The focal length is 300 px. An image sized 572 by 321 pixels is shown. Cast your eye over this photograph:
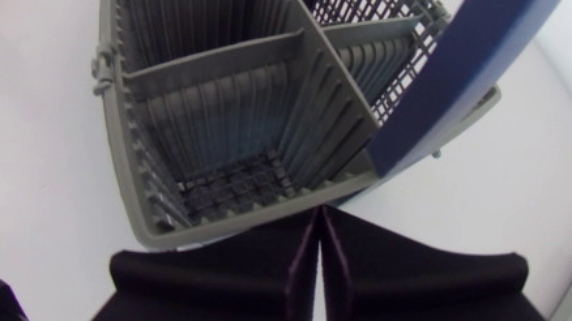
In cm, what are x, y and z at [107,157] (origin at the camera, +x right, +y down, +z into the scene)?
(-12.7, 0.1, 18.4)

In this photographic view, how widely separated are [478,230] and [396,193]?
0.088 metres

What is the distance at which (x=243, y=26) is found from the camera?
160 millimetres

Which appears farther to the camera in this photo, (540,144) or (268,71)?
(540,144)

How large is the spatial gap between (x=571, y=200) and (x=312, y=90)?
0.380 m

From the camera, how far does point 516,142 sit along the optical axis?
0.257 meters

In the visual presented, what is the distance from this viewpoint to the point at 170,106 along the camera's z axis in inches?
4.38

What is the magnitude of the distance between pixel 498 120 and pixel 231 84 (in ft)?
0.960

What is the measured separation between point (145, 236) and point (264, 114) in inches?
3.34

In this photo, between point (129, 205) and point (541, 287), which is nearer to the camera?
point (129, 205)

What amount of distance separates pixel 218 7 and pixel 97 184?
14.1cm

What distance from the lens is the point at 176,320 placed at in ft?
0.121

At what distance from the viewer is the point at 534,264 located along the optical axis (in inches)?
8.09

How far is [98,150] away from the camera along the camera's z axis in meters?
0.184

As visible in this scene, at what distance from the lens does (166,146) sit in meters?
0.134

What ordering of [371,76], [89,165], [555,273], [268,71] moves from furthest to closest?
[555,273] → [89,165] → [371,76] → [268,71]

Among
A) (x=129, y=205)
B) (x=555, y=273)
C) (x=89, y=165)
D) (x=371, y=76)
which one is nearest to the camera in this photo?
(x=129, y=205)

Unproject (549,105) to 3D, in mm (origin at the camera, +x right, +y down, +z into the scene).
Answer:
(382, -73, 302)

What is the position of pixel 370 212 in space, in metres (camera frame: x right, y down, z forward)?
(0.059, 0.037, 0.203)

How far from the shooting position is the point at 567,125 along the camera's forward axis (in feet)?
0.978

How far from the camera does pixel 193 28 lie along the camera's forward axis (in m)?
0.152

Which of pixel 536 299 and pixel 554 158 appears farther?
pixel 554 158

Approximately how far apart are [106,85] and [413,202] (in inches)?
8.25
